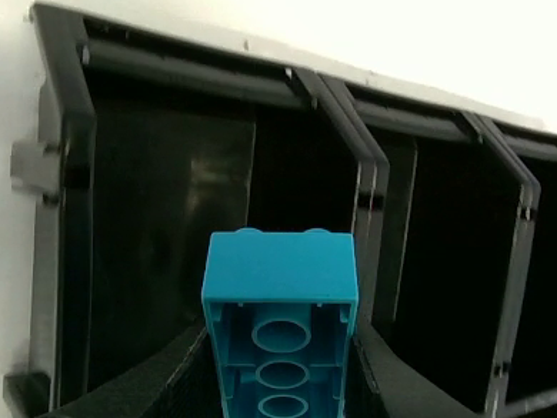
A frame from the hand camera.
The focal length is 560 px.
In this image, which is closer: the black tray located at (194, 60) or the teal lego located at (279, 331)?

The teal lego

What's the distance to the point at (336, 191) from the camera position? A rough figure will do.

23 centimeters

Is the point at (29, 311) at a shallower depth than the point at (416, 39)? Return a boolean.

True

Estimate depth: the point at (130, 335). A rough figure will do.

26 centimeters

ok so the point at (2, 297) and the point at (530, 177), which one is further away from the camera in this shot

The point at (530, 177)

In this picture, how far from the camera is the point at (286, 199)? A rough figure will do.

26 centimeters

